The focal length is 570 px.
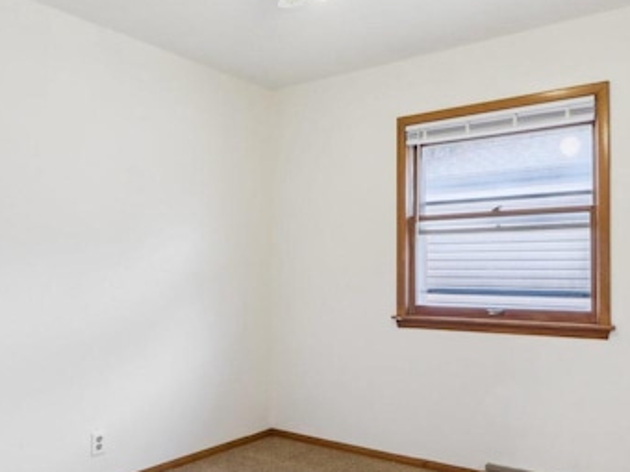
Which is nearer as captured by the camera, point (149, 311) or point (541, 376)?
point (541, 376)

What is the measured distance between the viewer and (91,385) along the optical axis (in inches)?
124

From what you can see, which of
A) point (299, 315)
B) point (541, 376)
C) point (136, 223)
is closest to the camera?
point (541, 376)

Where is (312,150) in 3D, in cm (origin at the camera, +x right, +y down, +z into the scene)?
(0, -60, 402)

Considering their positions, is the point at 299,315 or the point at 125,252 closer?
the point at 125,252

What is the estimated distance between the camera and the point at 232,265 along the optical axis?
13.0ft

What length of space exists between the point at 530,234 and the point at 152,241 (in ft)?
7.23

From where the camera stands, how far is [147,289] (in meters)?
3.44

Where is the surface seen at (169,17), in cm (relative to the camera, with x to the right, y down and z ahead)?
(-74, -115, 312)

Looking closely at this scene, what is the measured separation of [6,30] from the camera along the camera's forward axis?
9.59ft

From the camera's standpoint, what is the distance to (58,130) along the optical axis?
310 cm

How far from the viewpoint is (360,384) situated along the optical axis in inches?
144

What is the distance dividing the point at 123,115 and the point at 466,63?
200 cm

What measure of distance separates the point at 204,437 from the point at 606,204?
281 centimetres

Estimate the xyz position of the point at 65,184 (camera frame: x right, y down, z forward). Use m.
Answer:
(-1.27, -0.26, 3.12)

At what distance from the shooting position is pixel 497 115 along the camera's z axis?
10.3 feet

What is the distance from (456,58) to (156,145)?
187cm

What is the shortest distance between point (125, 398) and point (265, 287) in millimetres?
1252

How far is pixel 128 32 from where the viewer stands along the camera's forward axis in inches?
132

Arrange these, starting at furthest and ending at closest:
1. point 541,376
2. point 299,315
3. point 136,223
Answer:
point 299,315 → point 136,223 → point 541,376

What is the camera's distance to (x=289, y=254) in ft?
13.5

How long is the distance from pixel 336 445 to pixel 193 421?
0.94m
